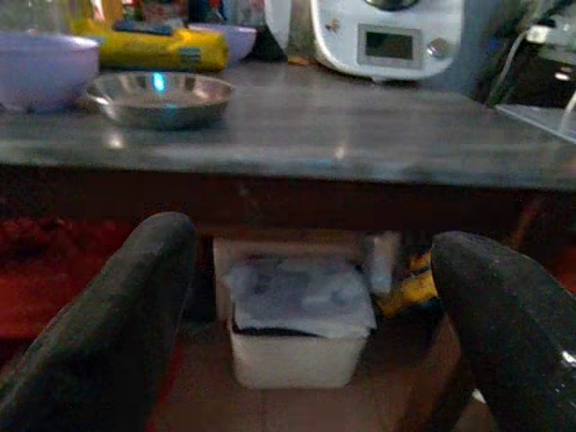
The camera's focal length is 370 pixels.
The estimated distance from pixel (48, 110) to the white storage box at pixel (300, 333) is 61 centimetres.
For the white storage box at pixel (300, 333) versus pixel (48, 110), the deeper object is the white storage box at pixel (300, 333).
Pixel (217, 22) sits 82 centimetres from the camera.
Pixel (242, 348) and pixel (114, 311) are 79 centimetres apart.
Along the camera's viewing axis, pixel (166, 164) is 32 centimetres out.
